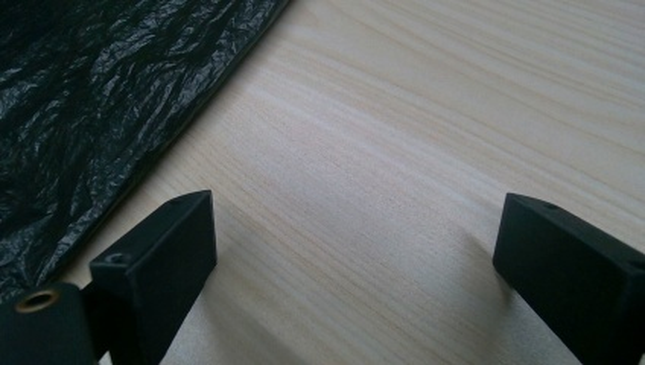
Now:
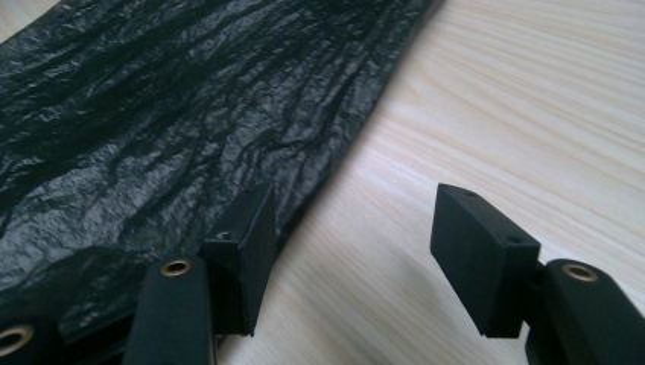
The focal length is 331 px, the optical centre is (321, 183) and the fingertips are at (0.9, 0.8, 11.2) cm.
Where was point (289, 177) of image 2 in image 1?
[165, 87]
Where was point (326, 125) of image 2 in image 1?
[212, 39]
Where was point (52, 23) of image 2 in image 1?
out of view
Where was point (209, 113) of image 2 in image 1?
[82, 27]
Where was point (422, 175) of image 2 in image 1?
[314, 91]
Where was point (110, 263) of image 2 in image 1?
out of view
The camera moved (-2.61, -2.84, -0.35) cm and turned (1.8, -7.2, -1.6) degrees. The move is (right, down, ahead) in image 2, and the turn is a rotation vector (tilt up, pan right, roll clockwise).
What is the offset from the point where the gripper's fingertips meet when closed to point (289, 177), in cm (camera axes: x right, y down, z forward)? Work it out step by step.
Same point in image 1: (165, 87)
Lens distortion: small
With the camera's turn undone = (165, 87) rotated by (-1.8, 7.2, 1.6) degrees = (217, 99)
Shift in y = 99 − 177 = -78 px
Pixels from centre = 99 − 183 = -84 px
Depth = (focal length × move down − pixels from centre × move ahead) ÷ shift = (331 × (-2.84) − (-84) × (-0.35)) ÷ (-78) = (-940.04 − 29.4) ÷ (-78) = -969.44 ÷ (-78) = 12.4 cm
Right of the camera = (x − centre x) × depth ÷ focal length = (289 − 321) × 12.4 ÷ 331 = -1.2 cm
Down from the camera = (y − centre y) × depth ÷ focal length = (177 − 183) × 12.4 ÷ 331 = -0.2 cm
Offset = (right, down, depth) − fingertips = (-1.2, -0.2, 12.4) − (0.9, 0.8, 11.2) = (-2.1, -1.0, 1.2) cm
Between the fingers? maybe
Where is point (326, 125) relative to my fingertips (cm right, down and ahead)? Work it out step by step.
Same point in image 1: (212, 39)
Lens distortion: small
With the camera's turn undone = (212, 39) rotated by (-1.8, 7.2, 1.6) degrees = (261, 53)
Shift in y = 53 − 125 = -72 px
Pixels from centre = 53 − 183 = -130 px
Depth = (focal length × move down − pixels from centre × move ahead) ÷ shift = (331 × (-2.84) − (-130) × (-0.35)) ÷ (-72) = (-940.04 − 45.5) ÷ (-72) = -985.54 ÷ (-72) = 13.7 cm
Right of the camera = (x − centre x) × depth ÷ focal length = (326 − 321) × 13.7 ÷ 331 = 0.2 cm
Down from the camera = (y − centre y) × depth ÷ focal length = (125 − 183) × 13.7 ÷ 331 = -2.4 cm
Offset = (right, down, depth) − fingertips = (0.2, -2.4, 13.7) − (0.9, 0.8, 11.2) = (-0.7, -3.2, 2.5) cm
Between the fingers? no
